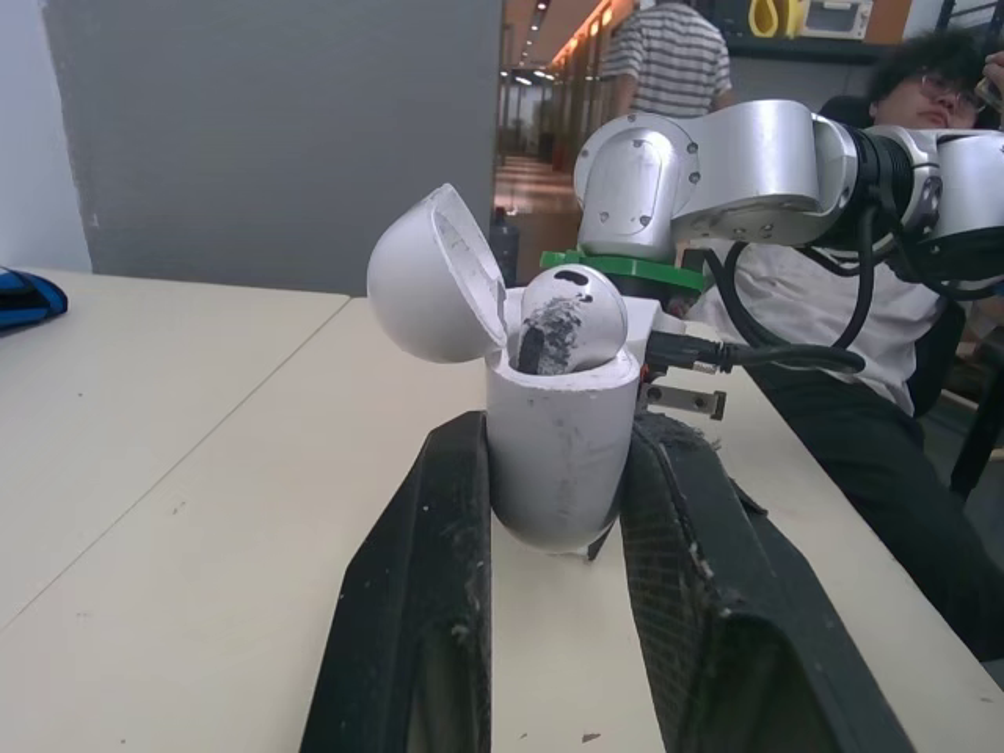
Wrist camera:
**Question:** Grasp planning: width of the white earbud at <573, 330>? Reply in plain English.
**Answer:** roughly 0.6 inches

